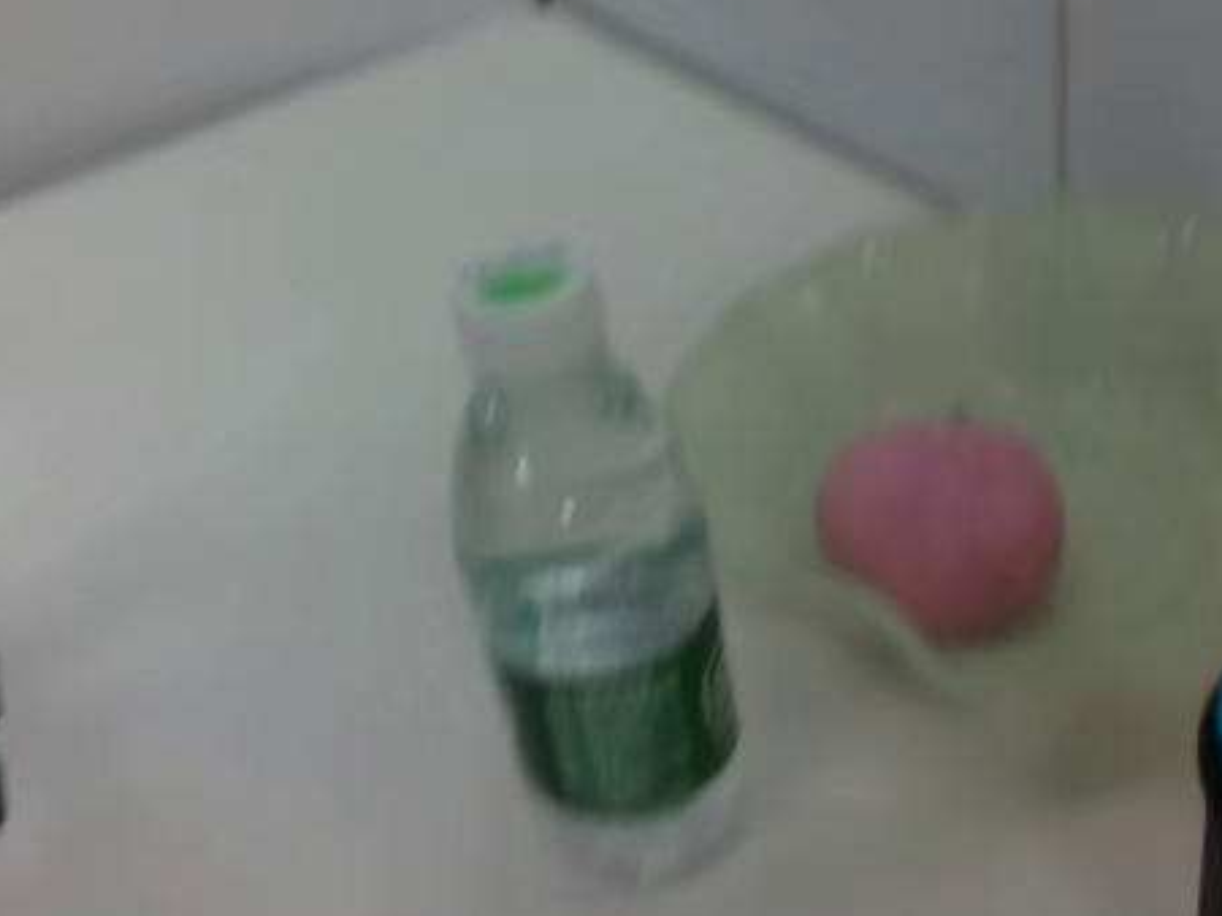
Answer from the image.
The width across the bottle at x=594, y=619 works out to 0.06 m.
Along the camera's viewing axis, the green fruit plate at x=1212, y=348 is 0.51 m out.
Comparing the bottle at x=594, y=619 with the pink peach at x=941, y=521, the nearer to the camera is the bottle.
